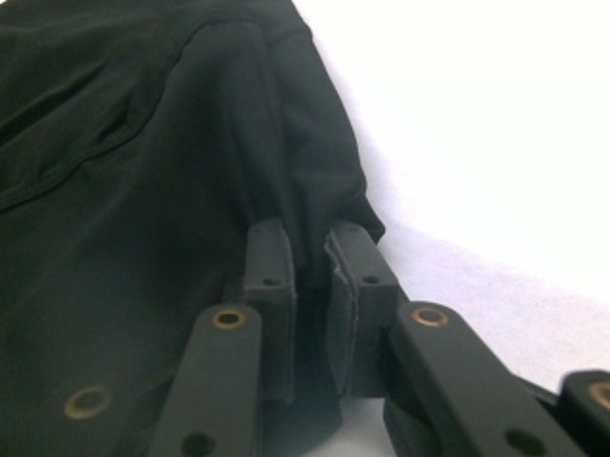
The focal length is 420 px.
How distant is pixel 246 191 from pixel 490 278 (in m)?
0.08

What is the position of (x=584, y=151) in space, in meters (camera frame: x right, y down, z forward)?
(0.088, -0.025, 0.140)

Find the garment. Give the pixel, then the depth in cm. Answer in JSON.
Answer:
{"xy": [54, 191], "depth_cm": 16.3}

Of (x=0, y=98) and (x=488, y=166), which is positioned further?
(x=0, y=98)

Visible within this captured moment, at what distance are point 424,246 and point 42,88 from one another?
0.18m

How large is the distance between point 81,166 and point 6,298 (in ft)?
0.20

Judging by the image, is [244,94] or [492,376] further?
[244,94]

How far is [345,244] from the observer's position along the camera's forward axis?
0.294 feet

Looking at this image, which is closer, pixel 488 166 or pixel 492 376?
pixel 492 376

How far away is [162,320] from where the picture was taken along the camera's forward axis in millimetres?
121

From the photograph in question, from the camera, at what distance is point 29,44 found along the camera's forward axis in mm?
188

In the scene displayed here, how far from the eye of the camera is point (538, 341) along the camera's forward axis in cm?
12.0

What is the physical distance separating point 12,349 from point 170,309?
0.06 meters

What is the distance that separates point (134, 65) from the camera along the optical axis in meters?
0.18

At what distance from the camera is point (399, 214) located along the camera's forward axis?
14.3 centimetres

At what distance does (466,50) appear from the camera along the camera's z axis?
16.3cm

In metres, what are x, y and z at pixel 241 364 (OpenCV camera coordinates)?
(-0.009, 0.020, 0.060)

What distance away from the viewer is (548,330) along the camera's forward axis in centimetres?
12.1
